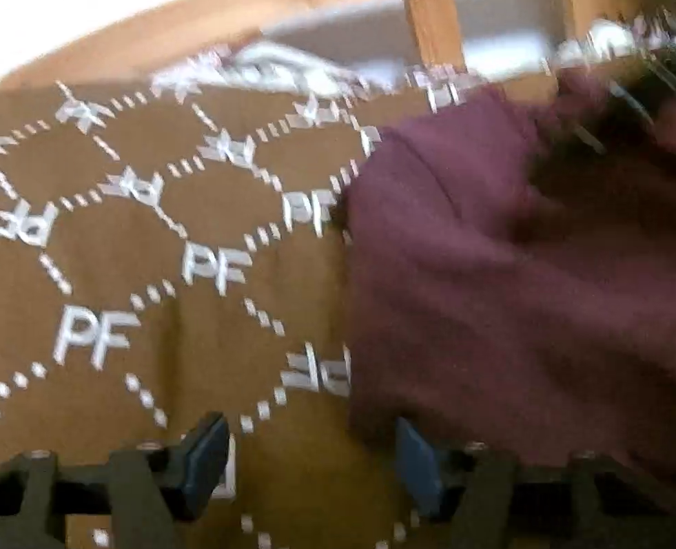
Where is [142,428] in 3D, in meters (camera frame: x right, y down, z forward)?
(-0.075, 0.059, 0.181)

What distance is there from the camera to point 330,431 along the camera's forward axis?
0.196 m

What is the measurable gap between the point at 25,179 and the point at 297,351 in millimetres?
181

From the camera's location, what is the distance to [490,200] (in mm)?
266

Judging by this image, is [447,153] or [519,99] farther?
[519,99]

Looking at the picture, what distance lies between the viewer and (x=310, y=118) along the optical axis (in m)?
0.360

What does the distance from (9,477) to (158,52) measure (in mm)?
436

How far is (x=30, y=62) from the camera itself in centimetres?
39.7

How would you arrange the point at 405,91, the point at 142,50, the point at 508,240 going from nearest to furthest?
the point at 508,240
the point at 405,91
the point at 142,50

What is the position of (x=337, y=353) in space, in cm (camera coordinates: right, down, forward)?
(0.0, 3.6, 23.2)

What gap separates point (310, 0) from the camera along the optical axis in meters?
0.430

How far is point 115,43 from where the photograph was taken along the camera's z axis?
16.09 inches

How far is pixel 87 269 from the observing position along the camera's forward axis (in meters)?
0.224

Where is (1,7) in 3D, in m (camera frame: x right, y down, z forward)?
(-0.354, -0.294, 0.405)

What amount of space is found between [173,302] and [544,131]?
0.238 metres

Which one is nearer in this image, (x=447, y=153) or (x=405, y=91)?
(x=447, y=153)

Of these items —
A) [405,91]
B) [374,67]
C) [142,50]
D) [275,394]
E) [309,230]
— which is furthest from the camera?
[374,67]

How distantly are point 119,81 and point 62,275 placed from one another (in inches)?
7.59

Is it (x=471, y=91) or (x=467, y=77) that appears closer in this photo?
(x=471, y=91)

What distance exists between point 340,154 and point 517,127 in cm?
11.6

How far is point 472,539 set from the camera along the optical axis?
6.6cm

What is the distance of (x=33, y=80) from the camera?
0.400 metres

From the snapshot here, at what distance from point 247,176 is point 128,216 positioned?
0.084 metres
